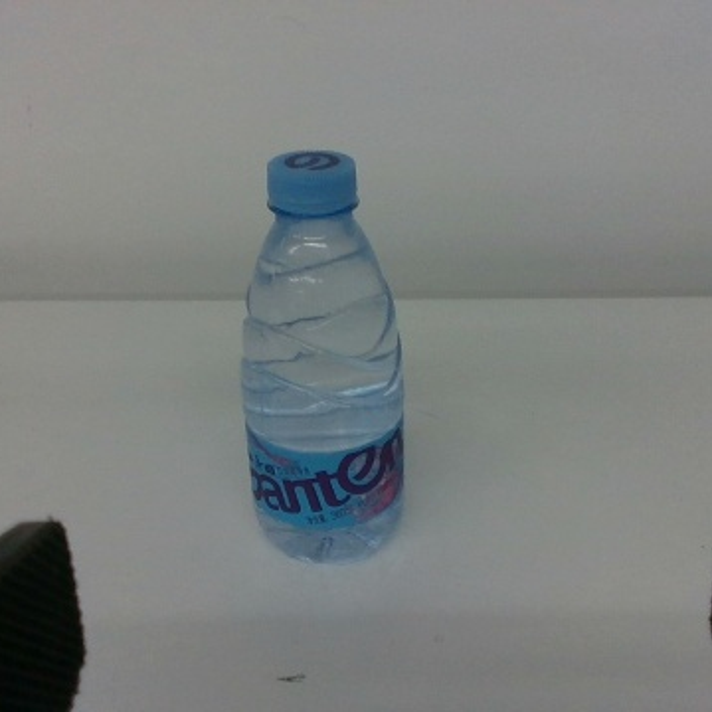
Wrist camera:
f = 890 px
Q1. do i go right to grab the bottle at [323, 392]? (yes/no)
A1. No

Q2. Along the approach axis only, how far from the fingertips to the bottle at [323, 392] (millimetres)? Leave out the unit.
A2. 194

